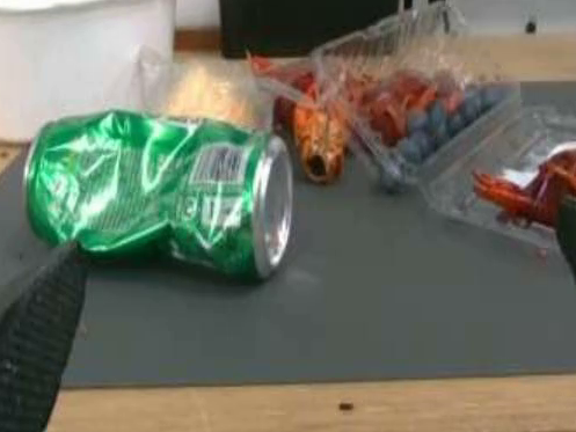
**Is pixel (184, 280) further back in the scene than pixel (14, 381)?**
yes

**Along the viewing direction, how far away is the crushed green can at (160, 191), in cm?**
Measured from the camera, the crushed green can at (160, 191) is 29.7cm away.

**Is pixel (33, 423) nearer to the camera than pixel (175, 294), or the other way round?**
Of pixel (175, 294) and pixel (33, 423), the camera is closer to pixel (33, 423).

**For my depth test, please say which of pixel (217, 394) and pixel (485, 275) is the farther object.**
Of pixel (217, 394) and pixel (485, 275), the camera is farther from pixel (485, 275).

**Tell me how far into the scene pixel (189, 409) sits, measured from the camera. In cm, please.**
Pixel (189, 409) sits 22.4cm from the camera.

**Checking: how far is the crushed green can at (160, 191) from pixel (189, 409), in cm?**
The crushed green can at (160, 191) and pixel (189, 409) are 10.3cm apart.

